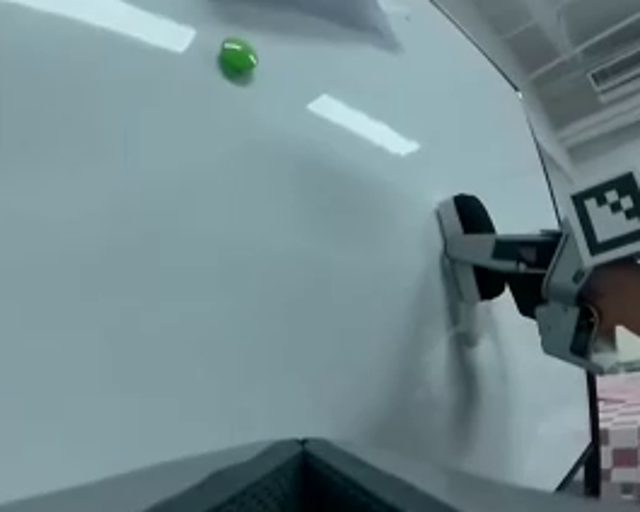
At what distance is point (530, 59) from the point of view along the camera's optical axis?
9.269 feet

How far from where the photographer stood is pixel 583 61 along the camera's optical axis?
2719mm

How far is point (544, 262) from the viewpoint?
0.290 metres

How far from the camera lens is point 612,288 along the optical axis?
0.255m

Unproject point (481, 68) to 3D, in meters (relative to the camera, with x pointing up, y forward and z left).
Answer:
(0.376, 0.664, -0.326)

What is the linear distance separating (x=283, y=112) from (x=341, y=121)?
6.2cm

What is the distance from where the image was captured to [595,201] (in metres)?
0.248

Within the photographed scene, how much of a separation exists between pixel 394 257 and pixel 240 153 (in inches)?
5.91

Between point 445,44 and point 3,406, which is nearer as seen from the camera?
point 3,406

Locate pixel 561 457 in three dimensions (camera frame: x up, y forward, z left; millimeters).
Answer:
(-321, 487, -396)

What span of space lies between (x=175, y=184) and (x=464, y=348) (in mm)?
298

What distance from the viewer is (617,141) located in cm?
289.0

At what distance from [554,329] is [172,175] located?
1.046 feet

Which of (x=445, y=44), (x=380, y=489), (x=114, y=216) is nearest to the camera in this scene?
(x=380, y=489)

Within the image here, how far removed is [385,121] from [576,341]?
26.5cm

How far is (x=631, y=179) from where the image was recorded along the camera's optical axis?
0.230m

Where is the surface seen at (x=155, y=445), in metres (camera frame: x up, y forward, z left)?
(-0.086, 0.143, 0.074)

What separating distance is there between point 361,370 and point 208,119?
190mm

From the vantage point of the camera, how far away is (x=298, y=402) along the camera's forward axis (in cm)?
20.1

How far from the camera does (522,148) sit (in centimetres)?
70.1

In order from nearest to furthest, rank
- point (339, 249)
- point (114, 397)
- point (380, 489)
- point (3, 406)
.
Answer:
point (380, 489) < point (3, 406) < point (114, 397) < point (339, 249)

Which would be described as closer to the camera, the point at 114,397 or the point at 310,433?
the point at 114,397

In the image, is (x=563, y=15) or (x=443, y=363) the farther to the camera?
(x=563, y=15)
